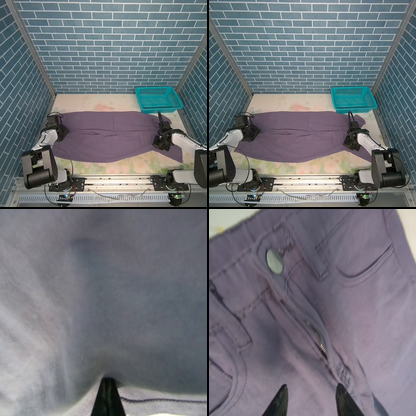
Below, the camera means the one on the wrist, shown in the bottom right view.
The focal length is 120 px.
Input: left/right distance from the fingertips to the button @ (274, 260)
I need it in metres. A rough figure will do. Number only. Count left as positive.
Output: 0.03
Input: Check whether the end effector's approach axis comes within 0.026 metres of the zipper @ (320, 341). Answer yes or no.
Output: yes
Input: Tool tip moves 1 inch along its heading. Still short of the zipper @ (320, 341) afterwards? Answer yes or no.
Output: yes
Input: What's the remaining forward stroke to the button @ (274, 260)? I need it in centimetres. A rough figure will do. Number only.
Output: 6
